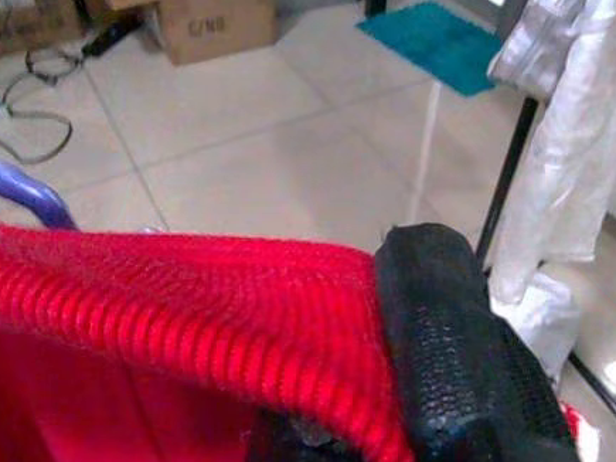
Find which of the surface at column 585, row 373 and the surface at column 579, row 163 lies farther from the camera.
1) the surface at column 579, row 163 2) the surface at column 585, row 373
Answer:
2) the surface at column 585, row 373
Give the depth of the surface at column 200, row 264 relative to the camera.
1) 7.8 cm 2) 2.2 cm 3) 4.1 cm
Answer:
1) 7.8 cm
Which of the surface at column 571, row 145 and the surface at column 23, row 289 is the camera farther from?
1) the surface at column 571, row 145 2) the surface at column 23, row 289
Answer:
1) the surface at column 571, row 145
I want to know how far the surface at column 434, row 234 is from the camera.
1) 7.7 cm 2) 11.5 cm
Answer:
1) 7.7 cm
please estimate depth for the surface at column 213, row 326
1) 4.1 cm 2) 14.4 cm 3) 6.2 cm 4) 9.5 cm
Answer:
3) 6.2 cm
